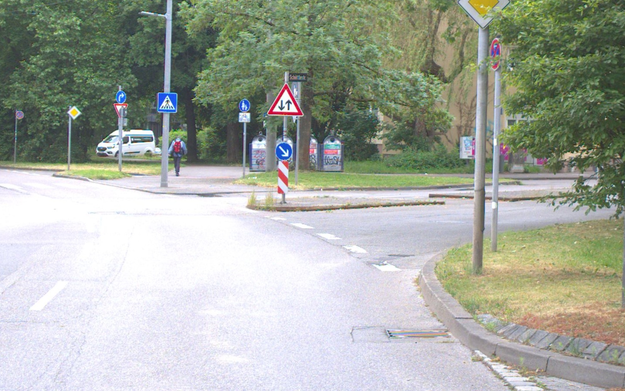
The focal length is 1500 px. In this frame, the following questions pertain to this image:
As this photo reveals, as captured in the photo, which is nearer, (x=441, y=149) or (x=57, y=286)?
(x=57, y=286)

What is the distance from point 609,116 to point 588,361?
503 cm

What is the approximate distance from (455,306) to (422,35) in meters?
53.5

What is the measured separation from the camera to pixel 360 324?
12719mm

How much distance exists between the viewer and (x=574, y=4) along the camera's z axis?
48.6ft

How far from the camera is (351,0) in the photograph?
5226 centimetres

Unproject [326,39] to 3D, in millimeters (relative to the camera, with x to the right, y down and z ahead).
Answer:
(465, -5220, 50369)

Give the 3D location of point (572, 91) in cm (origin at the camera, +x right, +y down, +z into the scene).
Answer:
(257, -102, 1488)

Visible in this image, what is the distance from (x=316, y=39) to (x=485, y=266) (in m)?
33.8

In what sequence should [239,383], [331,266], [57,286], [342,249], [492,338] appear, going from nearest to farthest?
[239,383] → [492,338] → [57,286] → [331,266] → [342,249]

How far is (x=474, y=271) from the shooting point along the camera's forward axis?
16640 mm

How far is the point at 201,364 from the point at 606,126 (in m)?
5.62

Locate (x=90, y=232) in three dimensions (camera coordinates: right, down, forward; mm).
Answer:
(-3699, 613, 24870)

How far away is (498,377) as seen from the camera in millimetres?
10024

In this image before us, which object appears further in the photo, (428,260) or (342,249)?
(342,249)

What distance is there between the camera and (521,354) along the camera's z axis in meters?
10.2

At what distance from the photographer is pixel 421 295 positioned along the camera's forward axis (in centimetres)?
1536

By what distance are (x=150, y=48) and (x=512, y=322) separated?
226ft

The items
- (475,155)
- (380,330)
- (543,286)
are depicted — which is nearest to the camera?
(380,330)

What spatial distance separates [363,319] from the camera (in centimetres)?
1314

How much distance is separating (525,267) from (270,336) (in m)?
5.98

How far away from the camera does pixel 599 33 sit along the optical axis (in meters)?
14.3

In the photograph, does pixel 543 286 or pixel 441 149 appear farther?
pixel 441 149
